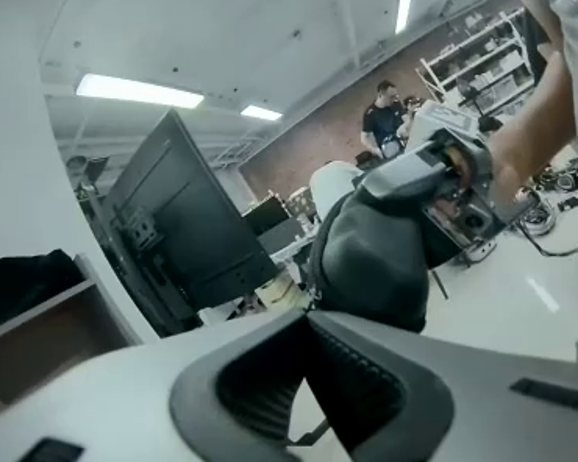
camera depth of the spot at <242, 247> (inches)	32
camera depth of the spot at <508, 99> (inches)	108
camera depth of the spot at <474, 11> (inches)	98
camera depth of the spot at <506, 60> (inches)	101
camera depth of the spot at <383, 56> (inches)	135
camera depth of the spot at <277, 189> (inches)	187
